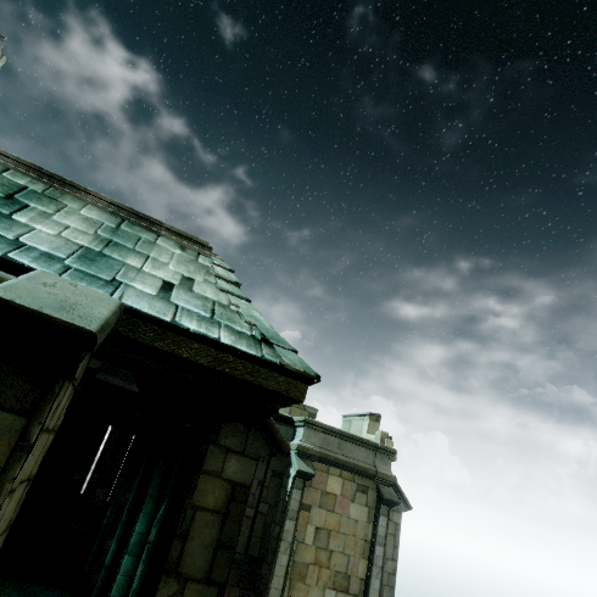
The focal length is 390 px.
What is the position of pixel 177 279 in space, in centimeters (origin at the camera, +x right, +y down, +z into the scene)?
(-130, -20, 405)

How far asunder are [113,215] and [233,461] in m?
3.44

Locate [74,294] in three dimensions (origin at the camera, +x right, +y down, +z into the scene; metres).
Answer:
(-1.69, -0.03, 2.82)

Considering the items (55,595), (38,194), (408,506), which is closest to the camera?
(38,194)

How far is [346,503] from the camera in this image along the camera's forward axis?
14.9 metres

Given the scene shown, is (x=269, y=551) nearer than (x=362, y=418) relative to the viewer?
Yes

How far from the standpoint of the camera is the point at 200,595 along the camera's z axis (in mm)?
4497

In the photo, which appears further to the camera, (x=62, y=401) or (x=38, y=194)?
(x=38, y=194)

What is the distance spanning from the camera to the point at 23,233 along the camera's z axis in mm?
3321

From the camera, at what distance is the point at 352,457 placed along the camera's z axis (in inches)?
611

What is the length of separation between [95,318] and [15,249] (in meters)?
1.20

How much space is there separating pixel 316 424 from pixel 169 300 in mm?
12568

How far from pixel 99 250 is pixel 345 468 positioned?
13878 mm

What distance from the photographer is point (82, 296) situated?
2844mm

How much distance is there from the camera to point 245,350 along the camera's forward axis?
139 inches

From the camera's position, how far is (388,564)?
14810mm

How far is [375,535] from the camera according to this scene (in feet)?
48.6

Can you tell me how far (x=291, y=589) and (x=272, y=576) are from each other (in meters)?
0.92

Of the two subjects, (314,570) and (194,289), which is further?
(314,570)

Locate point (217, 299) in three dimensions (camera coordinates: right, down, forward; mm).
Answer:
(-890, 3, 4152)

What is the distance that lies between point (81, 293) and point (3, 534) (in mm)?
1786

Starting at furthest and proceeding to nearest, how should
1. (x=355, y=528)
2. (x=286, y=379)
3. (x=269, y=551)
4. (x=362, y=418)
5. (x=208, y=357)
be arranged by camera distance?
(x=362, y=418)
(x=355, y=528)
(x=269, y=551)
(x=286, y=379)
(x=208, y=357)

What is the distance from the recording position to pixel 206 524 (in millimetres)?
4736
